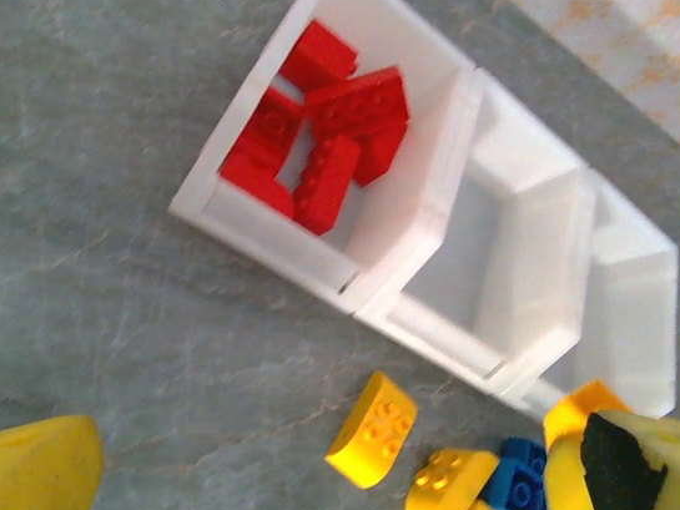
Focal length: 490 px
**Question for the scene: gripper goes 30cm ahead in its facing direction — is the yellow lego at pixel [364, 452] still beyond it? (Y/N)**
N

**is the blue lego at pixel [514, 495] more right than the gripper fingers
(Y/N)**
Y

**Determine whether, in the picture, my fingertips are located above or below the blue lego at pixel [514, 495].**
Above

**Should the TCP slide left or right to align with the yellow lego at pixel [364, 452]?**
Right

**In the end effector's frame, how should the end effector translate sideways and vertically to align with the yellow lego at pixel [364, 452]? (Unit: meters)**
0.016m to the right and 0.152m down

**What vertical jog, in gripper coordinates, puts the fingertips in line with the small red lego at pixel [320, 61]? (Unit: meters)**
0.048m up

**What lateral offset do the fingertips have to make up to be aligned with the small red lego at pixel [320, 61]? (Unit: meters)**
0.013m to the left

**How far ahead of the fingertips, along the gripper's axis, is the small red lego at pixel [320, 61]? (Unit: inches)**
10.8in

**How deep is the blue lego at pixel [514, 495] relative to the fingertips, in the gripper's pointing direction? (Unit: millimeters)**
140mm

